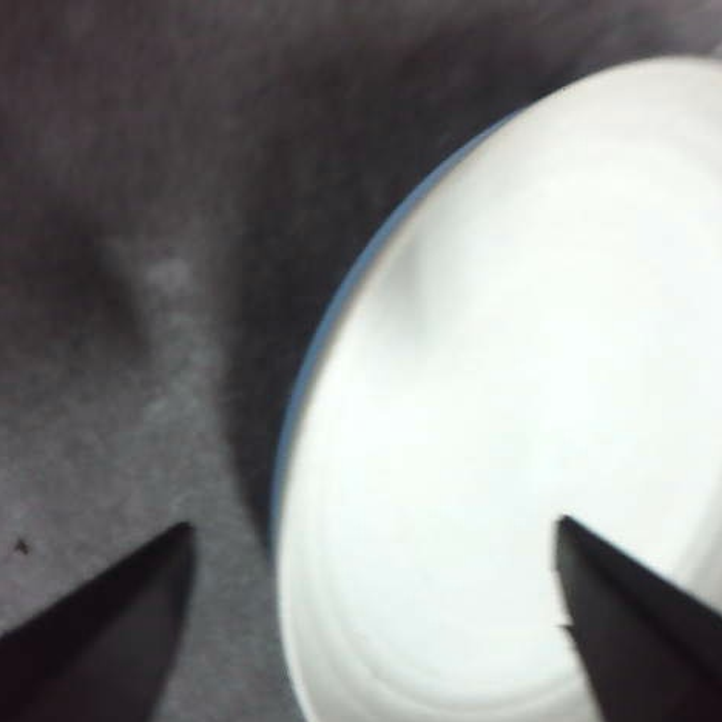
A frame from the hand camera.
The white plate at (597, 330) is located 102 millimetres from the end effector's fingertips.
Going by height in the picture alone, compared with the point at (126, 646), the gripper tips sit higher.
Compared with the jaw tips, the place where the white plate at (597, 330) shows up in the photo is higher.
